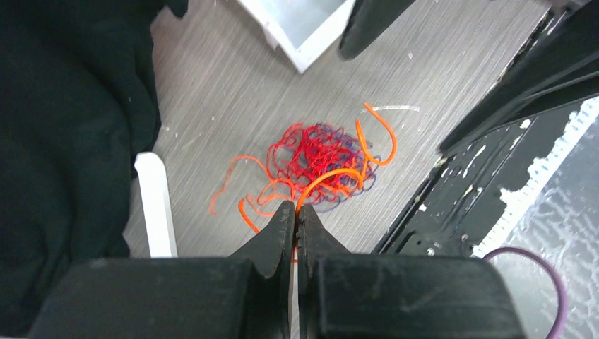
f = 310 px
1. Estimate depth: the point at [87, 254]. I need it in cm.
About 41.4 cm.
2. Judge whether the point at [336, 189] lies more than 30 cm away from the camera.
Yes.
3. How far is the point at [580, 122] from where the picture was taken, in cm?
About 40.7 cm.
